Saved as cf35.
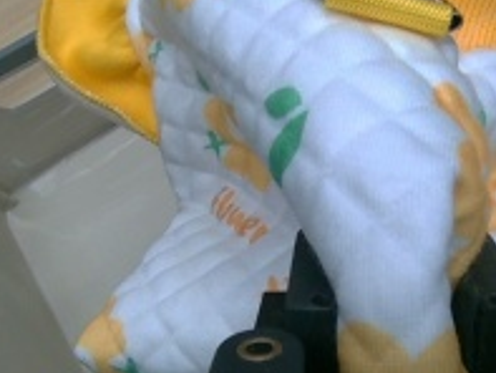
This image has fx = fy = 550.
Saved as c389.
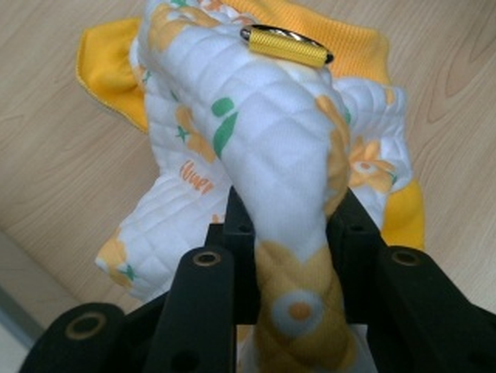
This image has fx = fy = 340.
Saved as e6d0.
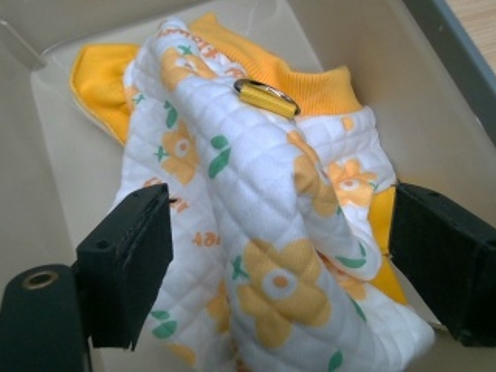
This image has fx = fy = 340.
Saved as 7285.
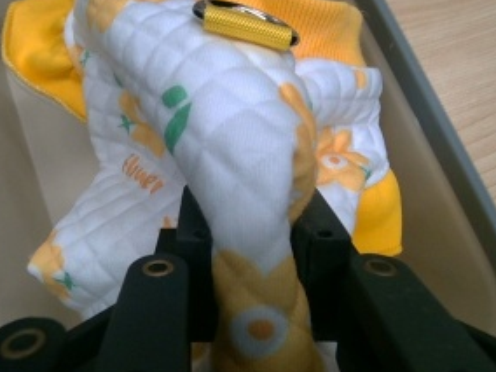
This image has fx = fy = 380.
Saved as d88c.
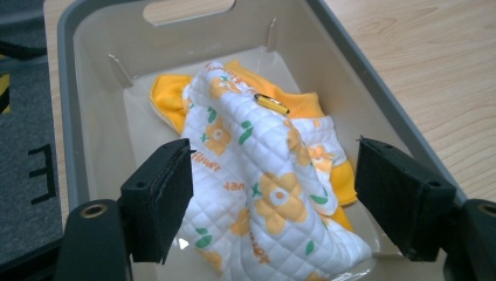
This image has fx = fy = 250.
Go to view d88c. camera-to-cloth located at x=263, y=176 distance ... 13 cm.
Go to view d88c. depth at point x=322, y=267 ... 14 cm.
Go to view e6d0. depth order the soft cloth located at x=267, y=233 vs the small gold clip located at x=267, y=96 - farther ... The small gold clip.
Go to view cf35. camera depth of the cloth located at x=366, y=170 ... 8 cm.
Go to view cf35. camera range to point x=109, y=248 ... 34 cm.
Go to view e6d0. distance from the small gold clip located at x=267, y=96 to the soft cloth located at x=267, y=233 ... 5 cm.
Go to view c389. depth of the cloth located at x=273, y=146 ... 8 cm.
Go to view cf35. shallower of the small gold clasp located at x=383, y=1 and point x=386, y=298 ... Point x=386, y=298.
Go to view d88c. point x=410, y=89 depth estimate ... 28 cm.
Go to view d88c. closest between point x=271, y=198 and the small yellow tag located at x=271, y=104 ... Point x=271, y=198.
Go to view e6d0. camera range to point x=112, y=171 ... 19 cm.
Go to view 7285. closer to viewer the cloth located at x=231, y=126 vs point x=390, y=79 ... The cloth located at x=231, y=126.
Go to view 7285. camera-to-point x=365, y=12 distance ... 17 cm.
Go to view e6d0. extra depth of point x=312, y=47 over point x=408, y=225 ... 13 cm.
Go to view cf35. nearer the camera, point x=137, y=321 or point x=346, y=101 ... Point x=346, y=101.
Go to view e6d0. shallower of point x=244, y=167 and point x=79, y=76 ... Point x=244, y=167.
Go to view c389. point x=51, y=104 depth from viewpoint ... 28 cm.
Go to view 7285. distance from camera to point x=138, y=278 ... 7 cm.
